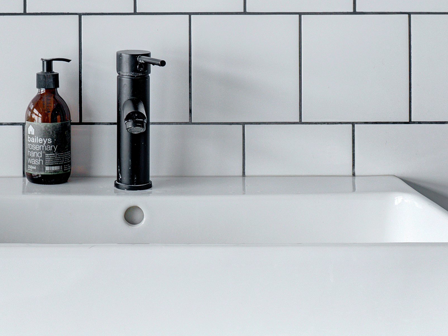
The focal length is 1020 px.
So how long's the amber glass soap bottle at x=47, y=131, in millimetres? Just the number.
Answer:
165
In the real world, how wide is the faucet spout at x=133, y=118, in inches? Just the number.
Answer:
1.6
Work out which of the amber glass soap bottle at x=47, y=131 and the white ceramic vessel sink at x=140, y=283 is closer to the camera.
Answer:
white ceramic vessel sink
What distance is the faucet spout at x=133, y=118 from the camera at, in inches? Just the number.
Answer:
51.4
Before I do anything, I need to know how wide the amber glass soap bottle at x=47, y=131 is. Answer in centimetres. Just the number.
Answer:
6.1
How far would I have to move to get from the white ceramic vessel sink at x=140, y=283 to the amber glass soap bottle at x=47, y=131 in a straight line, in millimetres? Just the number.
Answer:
372
